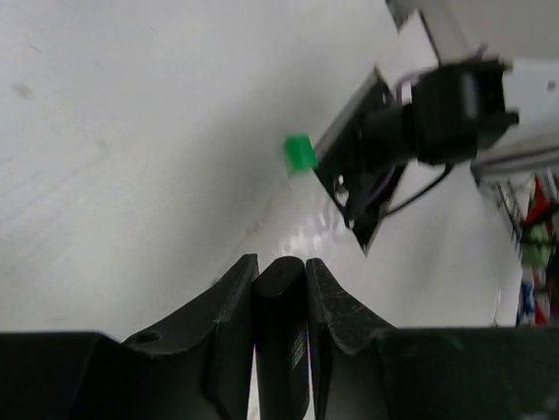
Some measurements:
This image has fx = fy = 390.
distance camera the point at <59, 147> Answer: 21.9 centimetres
Is the distance from the camera to the point at <348, 67> smaller than the distance from the camera to the point at <274, 54>? Answer yes or no. Answer: no
Of the point at <351, 274> and the point at <6, 245>, which is a longer way from the camera? Answer: the point at <351, 274>
Guess how far the point at <115, 192> is from the lens. Answer: 23.7 centimetres
Depth estimate for the point at <423, 17>, please. Answer: 62.5 centimetres
Using depth, how far is the point at <59, 147> from the point at <115, 192>? Answer: 3.8 centimetres
